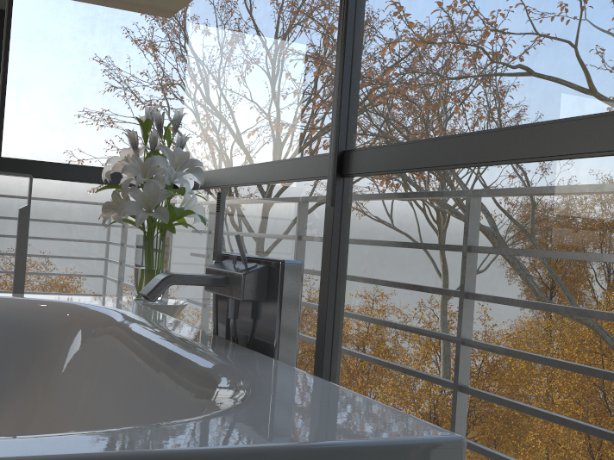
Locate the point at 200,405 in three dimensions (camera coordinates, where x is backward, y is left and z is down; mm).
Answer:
(-1472, 206, 340)

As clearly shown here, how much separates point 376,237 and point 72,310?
1.76 meters

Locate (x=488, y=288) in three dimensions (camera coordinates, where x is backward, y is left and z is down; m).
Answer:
(-3.18, -0.74, 0.24)

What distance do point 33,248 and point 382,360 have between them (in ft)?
9.76

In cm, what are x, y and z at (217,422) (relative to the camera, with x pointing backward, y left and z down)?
(-105, 12, 27)

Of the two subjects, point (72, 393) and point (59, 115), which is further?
point (59, 115)

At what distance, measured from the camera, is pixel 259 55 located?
533cm

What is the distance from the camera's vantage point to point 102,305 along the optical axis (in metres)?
2.47

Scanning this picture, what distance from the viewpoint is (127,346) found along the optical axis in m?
2.02

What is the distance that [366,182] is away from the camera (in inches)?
155

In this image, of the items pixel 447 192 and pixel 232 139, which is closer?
pixel 447 192

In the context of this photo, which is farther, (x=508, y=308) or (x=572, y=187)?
(x=572, y=187)

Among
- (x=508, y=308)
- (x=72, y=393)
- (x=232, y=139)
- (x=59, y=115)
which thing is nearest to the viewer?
(x=72, y=393)

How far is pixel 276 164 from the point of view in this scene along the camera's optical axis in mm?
3113

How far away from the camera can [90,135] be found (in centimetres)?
651

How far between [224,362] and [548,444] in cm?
3534

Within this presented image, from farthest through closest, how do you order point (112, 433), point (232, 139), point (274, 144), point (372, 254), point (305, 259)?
1. point (274, 144)
2. point (232, 139)
3. point (305, 259)
4. point (372, 254)
5. point (112, 433)

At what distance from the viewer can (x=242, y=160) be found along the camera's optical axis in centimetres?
530

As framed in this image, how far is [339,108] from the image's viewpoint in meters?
2.64

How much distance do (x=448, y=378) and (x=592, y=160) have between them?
91.1 ft

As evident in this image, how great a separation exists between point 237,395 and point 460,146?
3.51ft

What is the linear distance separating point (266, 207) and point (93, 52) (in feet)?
50.9

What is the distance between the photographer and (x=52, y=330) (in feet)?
7.92
